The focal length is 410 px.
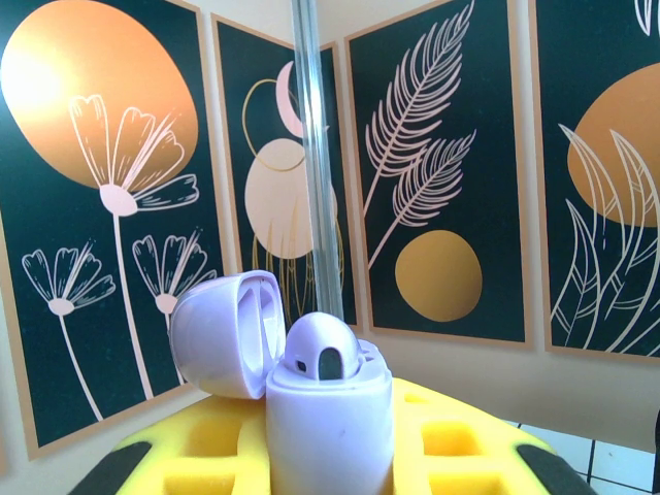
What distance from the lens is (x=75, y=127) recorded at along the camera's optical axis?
0.534 m

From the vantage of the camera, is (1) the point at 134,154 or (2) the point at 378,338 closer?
(1) the point at 134,154

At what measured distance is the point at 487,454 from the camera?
0.060 meters

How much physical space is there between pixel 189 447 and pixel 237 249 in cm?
70.1

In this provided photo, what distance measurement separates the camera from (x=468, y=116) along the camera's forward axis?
71.7 centimetres

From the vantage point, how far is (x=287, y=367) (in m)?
0.067

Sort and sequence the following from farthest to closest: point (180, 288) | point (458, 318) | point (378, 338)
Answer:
1. point (378, 338)
2. point (458, 318)
3. point (180, 288)

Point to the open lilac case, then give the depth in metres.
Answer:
[330,423], 0.055 metres

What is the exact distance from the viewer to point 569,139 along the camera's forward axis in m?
0.631

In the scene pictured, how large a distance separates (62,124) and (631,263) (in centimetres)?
82.4

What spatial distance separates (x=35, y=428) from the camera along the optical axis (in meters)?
0.491

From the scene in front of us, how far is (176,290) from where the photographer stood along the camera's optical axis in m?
0.643

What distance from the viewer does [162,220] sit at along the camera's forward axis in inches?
24.85

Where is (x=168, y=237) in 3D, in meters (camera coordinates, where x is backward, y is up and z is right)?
(-0.639, 0.019, -0.250)

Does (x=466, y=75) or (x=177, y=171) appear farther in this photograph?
(x=466, y=75)

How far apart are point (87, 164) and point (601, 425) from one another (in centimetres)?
86.8

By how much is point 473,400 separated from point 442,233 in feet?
1.061

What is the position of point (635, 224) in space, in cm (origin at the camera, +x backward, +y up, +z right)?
(-59.7, 3.8, 45.5)
